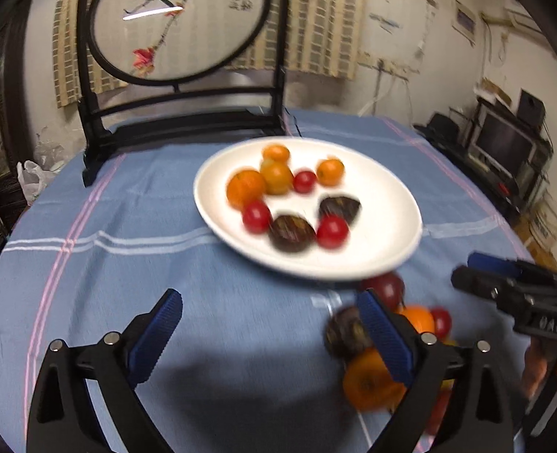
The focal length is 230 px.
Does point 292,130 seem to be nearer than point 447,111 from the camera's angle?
Yes

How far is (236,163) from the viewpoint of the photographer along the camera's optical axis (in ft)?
0.946

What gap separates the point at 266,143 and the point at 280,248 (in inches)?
7.58

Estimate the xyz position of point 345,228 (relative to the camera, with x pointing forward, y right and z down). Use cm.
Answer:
(19.4, 5.9, 0.1)

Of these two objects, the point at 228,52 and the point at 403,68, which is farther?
the point at 403,68

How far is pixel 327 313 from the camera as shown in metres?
0.165

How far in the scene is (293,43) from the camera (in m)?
0.726

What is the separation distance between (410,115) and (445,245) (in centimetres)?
120.9

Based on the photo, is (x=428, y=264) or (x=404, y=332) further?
(x=428, y=264)

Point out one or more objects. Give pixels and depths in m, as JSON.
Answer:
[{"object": "red cherry tomato", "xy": [255, 216], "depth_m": 0.197}, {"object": "bench", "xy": [134, 223], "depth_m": 0.214}, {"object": "white plate", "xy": [390, 241], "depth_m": 0.214}]

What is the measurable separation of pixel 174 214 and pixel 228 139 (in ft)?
0.722

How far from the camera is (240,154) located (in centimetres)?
29.5

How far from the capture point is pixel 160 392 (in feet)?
0.343

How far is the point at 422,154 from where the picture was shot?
1.453ft

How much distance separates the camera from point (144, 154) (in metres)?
0.333

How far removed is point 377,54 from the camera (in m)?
0.819

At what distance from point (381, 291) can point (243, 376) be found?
0.373 feet

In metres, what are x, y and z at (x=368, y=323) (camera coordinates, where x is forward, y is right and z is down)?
(0.099, 0.046, 0.048)
